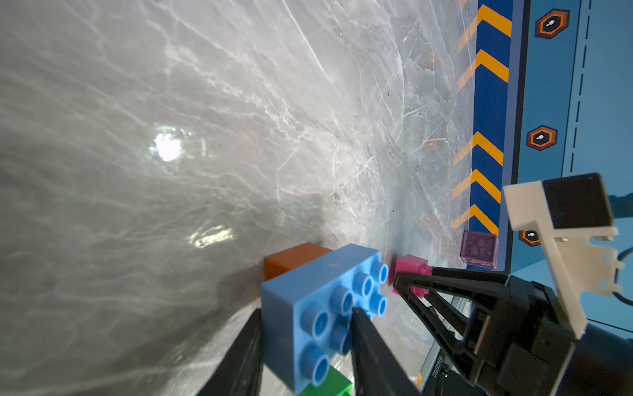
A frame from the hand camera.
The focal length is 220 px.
Let me know the depth of the purple studded cube at (479, 248). In inches, please. Just the number.
=> 17.9
Let me know how far beyond the light-blue lego brick at (308, 295) the orange brick at (291, 257) sits along the viewing direction. In inches, please. Just the number.
=> 1.4
Is pixel (105, 377) less than 1 inch from the camera? Yes or no?
=> No
For this image, is the camera closer to pixel (389, 323) or not, when compared with pixel (201, 34)? Yes or no?
=> No
So how far away from us is pixel (471, 220) in this picture? In inches, please. Just the number.
=> 22.3
What distance is pixel (315, 377) from the camera at? In inches, please. Just the number.
=> 3.0
What's the length of the vector from the light-blue lego brick at (308, 295) to pixel (315, 377)? In inches, please. Just the number.
=> 1.0
